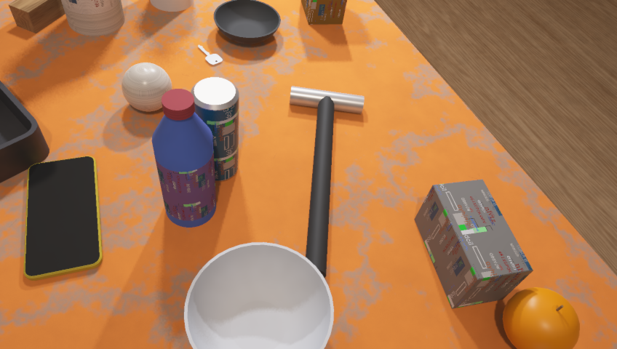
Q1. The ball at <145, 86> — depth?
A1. It's roughly 24.7 inches from the lens.

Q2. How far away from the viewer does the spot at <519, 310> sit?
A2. 19.4 inches.

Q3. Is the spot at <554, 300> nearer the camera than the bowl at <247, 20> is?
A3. Yes

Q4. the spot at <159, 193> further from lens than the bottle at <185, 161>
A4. Yes

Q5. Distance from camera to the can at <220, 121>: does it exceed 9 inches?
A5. Yes

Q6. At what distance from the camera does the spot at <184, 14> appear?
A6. It's 32.7 inches away.

